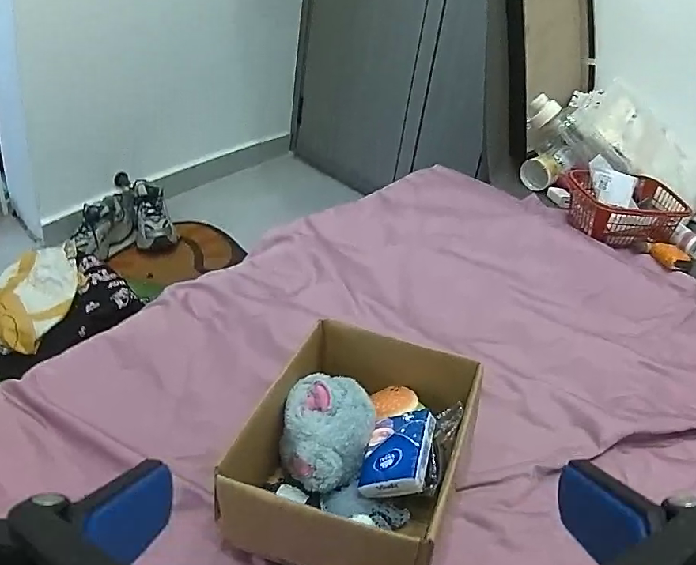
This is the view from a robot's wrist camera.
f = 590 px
**Question:** Ranking the cardboard box seen at [324, 529] and the grey plush toy seen at [322, 435] by distance from the camera, which comes out farther? Tell me briefly.
**Answer:** I'd go with the grey plush toy.

**Question:** Ranking pixel [674, 223] and the small orange burger-shaped toy seen at [393, 401] by distance from the camera, which comes out farther? Tell me briefly.
**Answer:** I'd go with pixel [674, 223].

**Question:** Ranking the purple sheet seen at [573, 344] and the red basket seen at [629, 218] by distance from the camera, which comes out farther? Tell me briefly.
**Answer:** I'd go with the red basket.

**Question:** Ranking pixel [370, 136] and the blue tissue pack seen at [397, 456] by distance from the camera, which comes out farther? Tell me briefly.
**Answer:** I'd go with pixel [370, 136].

**Question:** Ranking pixel [421, 194] and pixel [100, 353] by distance from the camera, which comes out farther? Tell me briefly.
**Answer:** I'd go with pixel [421, 194].

**Question:** Ranking pixel [412, 54] and pixel [537, 63] by distance from the camera, which comes out farther? Tell me briefly.
**Answer:** I'd go with pixel [412, 54].

**Question:** How far apart are the grey plush toy seen at [322, 435] and the small orange burger-shaped toy seen at [393, 401] in real space, point to point? Tell me briefly.
**Answer:** About 8.1 centimeters, straight-line.

